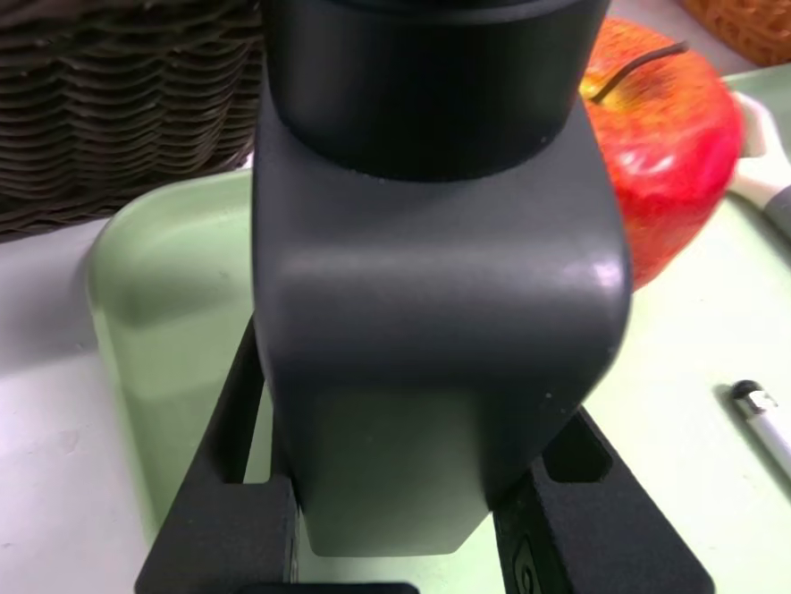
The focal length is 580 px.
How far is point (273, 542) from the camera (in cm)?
7.2
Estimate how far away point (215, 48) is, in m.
0.127
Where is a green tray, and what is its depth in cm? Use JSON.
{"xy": [740, 316], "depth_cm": 19.3}
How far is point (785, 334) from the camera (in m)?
0.192
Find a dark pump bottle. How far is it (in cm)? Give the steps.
Location: (442, 265)
Endpoints: (254, 277), (630, 277)
Size in pixels = 630 - 254 = 376 px
True size ≈ 3.5 cm
Distance = focal length · true size / size in pixels = 580 · 3.5 / 376 = 5.4 cm
